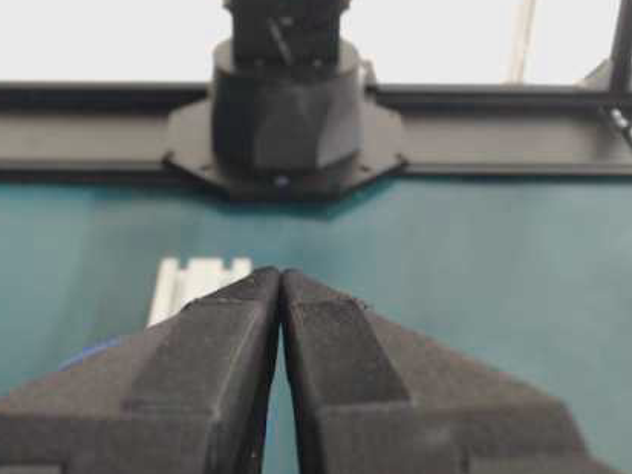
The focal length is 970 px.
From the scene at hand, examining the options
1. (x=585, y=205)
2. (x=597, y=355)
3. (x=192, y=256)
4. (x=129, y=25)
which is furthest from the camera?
(x=129, y=25)

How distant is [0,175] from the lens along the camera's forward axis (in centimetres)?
79.3

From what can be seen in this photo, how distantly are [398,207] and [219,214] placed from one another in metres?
0.142

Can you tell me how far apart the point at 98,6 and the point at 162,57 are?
90mm

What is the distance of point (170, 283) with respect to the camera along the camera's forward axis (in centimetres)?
66.8

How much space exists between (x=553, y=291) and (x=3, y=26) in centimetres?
71.9

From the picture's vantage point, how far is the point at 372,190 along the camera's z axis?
79.6 cm

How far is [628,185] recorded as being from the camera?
0.816 m

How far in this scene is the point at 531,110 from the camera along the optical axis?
36.93 inches

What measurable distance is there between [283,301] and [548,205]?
0.663m

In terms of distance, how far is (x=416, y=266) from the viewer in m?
0.700

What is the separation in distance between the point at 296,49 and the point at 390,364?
0.655 metres

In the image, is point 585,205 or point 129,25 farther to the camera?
point 129,25

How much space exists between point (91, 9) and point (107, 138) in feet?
0.949

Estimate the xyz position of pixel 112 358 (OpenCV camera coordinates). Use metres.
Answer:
(-0.024, 0.014, 0.114)

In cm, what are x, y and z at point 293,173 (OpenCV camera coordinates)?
(-1.8, -5.1, 77.9)

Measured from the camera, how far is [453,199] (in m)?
0.788

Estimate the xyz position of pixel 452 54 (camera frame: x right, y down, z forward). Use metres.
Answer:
(0.161, -0.216, 1.153)

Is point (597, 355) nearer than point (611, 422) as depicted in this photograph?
No

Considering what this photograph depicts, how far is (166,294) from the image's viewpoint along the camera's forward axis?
656mm

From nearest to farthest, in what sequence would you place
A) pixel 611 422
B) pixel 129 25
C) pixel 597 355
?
pixel 611 422 → pixel 597 355 → pixel 129 25

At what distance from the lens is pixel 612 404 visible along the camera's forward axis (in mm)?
576

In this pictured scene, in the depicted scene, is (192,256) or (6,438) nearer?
(6,438)
